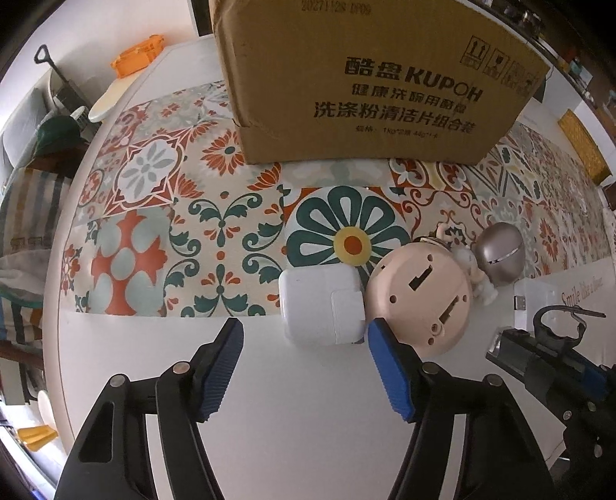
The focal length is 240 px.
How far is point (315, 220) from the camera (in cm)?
16.5
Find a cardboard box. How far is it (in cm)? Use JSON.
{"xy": [326, 79], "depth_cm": 10.2}
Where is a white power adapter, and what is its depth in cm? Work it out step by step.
Pixel: (322, 299)
Edge pixels: (280, 309), (363, 301)
Size in pixels = √((363 − 280)² + (309 − 301)²) = 83 px
Actual size ≈ 4.3 cm
Distance from the camera = focal length × actual size ÷ size in pixels = 240 × 4.3 ÷ 83 = 12.4 cm
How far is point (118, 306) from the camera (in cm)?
14.1
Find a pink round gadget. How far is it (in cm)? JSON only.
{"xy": [418, 287], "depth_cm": 11.9}
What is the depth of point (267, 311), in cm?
14.6
